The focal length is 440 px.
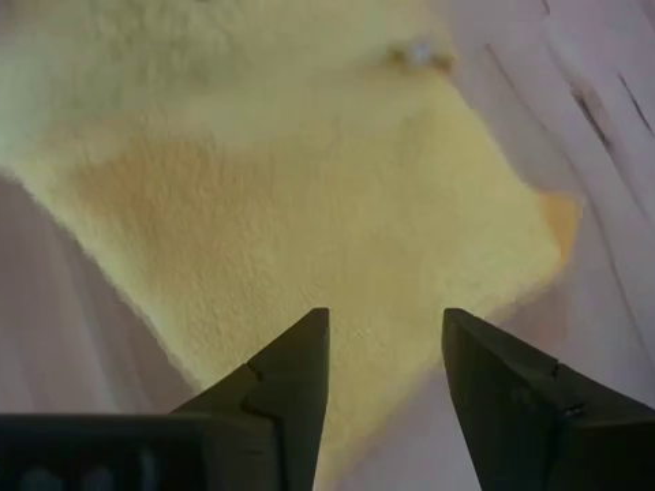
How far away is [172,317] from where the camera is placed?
6.27 inches

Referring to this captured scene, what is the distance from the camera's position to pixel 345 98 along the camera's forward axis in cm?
17.4

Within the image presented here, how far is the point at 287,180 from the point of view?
16.8 cm

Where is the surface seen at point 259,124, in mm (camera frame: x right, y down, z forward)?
(-26, -46, 171)

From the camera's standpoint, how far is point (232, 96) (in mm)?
172

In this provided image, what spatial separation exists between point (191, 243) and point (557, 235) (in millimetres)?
139

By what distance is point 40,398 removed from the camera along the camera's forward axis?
0.155 metres

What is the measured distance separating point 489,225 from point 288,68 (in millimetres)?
99

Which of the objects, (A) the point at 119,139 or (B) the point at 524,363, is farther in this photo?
(A) the point at 119,139

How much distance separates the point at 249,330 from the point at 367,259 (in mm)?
50

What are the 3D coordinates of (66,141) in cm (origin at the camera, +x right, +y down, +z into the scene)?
(-9.6, -3.9, 16.7)

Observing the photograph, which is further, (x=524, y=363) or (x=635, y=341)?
(x=635, y=341)

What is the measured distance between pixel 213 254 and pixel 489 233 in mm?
103

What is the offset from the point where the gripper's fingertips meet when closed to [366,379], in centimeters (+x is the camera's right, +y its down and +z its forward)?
(-0.1, 2.9, 4.9)

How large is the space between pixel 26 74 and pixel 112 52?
0.032 meters

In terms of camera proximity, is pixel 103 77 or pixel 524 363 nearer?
pixel 524 363

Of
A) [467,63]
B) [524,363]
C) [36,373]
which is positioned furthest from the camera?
[467,63]

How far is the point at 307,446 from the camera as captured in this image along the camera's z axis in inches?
3.07

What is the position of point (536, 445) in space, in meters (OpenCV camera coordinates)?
(0.030, 0.029, 0.062)

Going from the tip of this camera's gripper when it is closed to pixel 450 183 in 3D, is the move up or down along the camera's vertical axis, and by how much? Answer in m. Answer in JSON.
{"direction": "up", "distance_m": 0.043}

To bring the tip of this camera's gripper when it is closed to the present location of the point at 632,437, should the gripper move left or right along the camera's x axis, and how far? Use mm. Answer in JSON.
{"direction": "right", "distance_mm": 17}

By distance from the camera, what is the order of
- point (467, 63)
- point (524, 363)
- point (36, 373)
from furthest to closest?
point (467, 63) → point (36, 373) → point (524, 363)

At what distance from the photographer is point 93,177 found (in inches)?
6.50

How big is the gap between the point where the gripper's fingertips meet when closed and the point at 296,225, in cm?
6.8

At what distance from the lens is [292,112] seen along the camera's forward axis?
17.2cm

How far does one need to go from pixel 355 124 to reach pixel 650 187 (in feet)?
0.401

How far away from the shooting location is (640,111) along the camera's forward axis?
7.04 inches
